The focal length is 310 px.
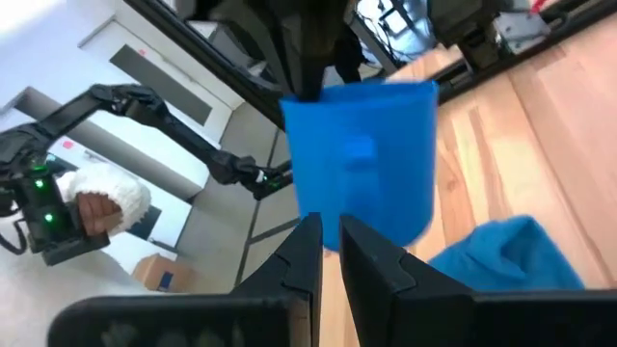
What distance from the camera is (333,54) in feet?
0.634

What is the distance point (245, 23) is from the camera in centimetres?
19.7

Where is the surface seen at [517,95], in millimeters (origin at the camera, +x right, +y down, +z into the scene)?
(316, -115, 465)

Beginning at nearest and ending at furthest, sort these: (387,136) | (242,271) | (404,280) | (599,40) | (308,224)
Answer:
(404,280)
(308,224)
(387,136)
(599,40)
(242,271)

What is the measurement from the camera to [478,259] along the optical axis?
1.072 feet

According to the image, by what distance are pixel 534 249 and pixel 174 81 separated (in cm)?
515.4

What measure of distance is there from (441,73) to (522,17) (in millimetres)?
144

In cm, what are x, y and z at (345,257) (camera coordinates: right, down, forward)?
(1.2, 2.6, 9.7)

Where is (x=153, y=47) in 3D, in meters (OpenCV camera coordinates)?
(-2.319, -1.892, 4.710)

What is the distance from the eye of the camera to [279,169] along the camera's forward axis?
0.872 m

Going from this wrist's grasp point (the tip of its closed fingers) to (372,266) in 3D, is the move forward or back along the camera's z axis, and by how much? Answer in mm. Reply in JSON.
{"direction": "back", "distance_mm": 37}

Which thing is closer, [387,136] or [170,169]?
[387,136]

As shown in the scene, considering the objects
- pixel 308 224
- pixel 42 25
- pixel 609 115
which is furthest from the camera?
pixel 42 25

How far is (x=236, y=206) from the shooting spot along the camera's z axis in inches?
126.73

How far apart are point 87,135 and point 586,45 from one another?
4275 millimetres

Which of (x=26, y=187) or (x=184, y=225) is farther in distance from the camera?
(x=184, y=225)

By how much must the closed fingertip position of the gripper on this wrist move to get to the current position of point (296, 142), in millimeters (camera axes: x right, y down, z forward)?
(-16, -35, 59)

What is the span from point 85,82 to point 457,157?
15.047 ft

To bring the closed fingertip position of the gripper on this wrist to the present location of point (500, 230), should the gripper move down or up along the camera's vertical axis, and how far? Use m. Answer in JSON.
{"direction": "down", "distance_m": 0.044}

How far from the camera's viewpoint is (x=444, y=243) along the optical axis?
0.420 m

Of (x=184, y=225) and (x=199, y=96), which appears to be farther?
(x=199, y=96)

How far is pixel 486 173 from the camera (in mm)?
431

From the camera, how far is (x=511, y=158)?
1.368 feet

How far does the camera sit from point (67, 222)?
0.568 m

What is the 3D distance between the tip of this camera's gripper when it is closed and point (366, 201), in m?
0.048

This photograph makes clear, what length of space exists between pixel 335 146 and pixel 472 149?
1.311ft

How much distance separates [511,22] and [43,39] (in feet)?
16.118
